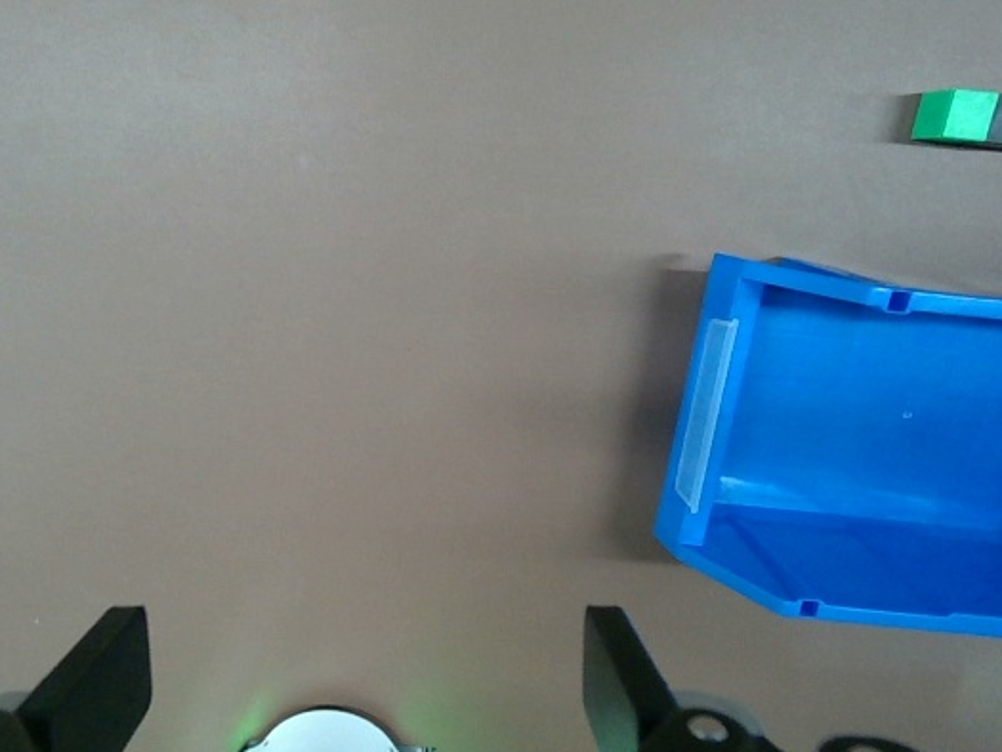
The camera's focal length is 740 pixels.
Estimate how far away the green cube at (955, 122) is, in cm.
51.7
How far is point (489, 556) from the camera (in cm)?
68.6
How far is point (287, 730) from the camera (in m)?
0.721
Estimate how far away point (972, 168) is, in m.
0.582
